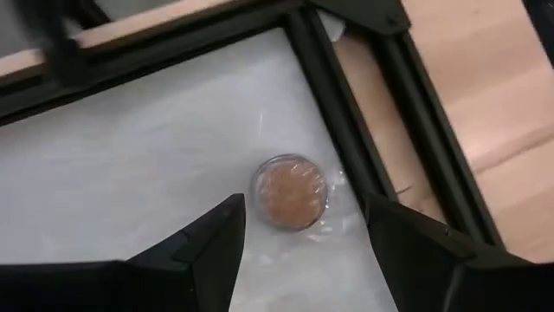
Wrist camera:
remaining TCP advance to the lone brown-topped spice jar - 1.4 inches
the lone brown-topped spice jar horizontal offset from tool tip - 0.2 inches left
